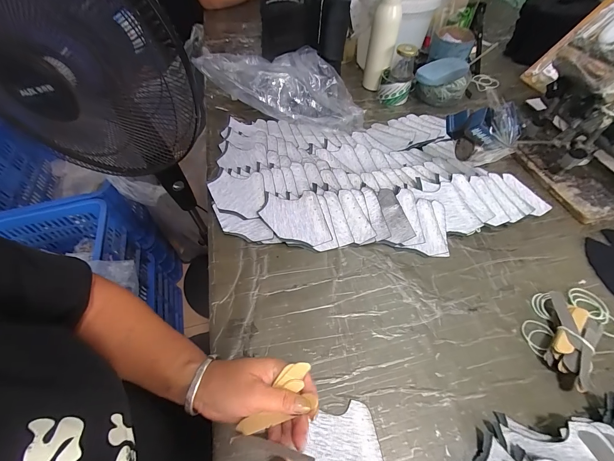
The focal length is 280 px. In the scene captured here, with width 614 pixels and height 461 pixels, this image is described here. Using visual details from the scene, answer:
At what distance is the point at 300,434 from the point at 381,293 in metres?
0.22

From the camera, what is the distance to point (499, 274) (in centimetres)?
45.4

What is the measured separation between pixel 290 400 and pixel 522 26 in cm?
120.2

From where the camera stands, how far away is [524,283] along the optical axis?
44.2cm

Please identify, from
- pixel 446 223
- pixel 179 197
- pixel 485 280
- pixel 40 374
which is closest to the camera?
pixel 40 374

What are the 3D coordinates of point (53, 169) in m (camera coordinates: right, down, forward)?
(-1.088, -0.263, 1.203)

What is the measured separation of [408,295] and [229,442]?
0.30 meters

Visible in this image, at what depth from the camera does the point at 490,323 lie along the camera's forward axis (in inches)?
15.99

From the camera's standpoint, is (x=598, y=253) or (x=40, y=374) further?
(x=598, y=253)

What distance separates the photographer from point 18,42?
368 millimetres

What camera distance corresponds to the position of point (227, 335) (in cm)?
38.7

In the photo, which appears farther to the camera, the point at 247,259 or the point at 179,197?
the point at 179,197

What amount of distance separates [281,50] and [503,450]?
0.77 m

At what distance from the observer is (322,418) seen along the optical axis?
0.33m

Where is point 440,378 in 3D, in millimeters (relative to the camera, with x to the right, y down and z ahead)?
(173, 192, 363)

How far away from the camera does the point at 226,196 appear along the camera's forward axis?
529 millimetres

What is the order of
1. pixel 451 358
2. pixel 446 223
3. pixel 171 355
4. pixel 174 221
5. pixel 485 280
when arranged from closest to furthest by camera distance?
pixel 171 355 → pixel 451 358 → pixel 485 280 → pixel 446 223 → pixel 174 221

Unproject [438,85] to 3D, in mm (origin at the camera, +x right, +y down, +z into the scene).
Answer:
(330, -364, 702)

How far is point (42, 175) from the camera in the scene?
119.0 centimetres

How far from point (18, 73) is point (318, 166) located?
0.47 meters

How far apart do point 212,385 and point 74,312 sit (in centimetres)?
15.9

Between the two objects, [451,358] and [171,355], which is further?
[451,358]

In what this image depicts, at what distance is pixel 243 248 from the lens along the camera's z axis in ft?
1.55
